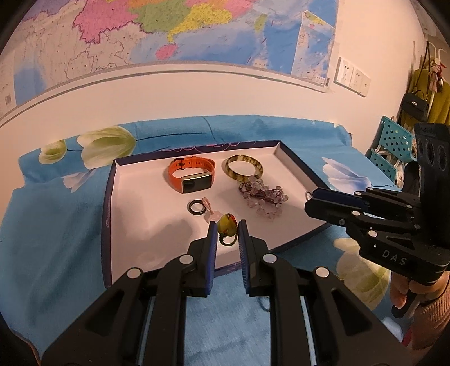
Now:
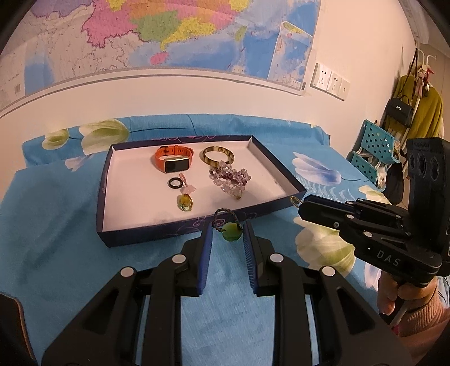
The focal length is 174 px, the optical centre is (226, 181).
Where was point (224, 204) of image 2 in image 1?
[257, 231]
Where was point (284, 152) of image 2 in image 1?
[313, 158]
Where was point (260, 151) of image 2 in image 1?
[290, 158]
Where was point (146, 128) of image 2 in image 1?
[156, 134]
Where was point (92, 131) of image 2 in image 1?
[92, 141]
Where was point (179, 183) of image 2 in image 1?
[201, 207]
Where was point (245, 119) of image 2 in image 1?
[268, 120]
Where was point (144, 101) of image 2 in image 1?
[151, 103]
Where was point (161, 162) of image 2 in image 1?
[177, 180]
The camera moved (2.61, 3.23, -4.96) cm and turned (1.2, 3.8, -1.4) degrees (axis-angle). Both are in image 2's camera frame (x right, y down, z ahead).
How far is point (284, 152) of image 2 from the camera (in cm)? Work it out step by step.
Match in image 1: (313, 158)
Lens distortion: too large to triangulate
Estimated depth ≈ 40.9 cm
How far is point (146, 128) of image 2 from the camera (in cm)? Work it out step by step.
Match in image 1: (156, 134)
Lens distortion: too large to triangulate
Estimated depth ≈ 33.8 cm
